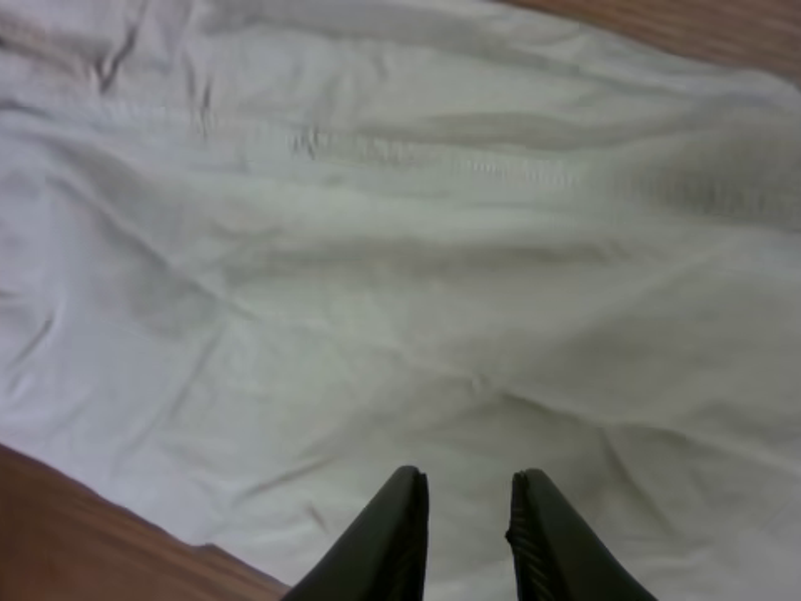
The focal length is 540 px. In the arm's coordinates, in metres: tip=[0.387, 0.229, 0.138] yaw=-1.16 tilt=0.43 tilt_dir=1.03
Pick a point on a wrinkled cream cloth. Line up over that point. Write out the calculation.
Wrinkled cream cloth: pixel (359, 239)
Going straight down, the gripper lands at: (555, 353)
Offset right in the picture ~ -0.093 m
Offset up in the picture ~ 0.049 m
Picture right, in the arm's axes = (cos(yaw), sin(yaw)) = (cos(-1.16), sin(-1.16)) = (0.399, -0.917)
Picture up, in the arm's axes = (-sin(yaw), cos(yaw)) = (0.917, 0.399)
Move = offset right * picture right + offset up * picture up = -0.093 * (0.399, -0.917) + 0.049 * (0.917, 0.399) = (0.008, 0.105) m
Goal = tip + move = (0.387, 0.229) + (0.008, 0.105) = (0.395, 0.334) m
Distance to move = sqrt(0.008**2 + 0.105**2) = 0.105 m
Lined up before the move (within 0.02 m)? 0.105 >= 0.02, so no
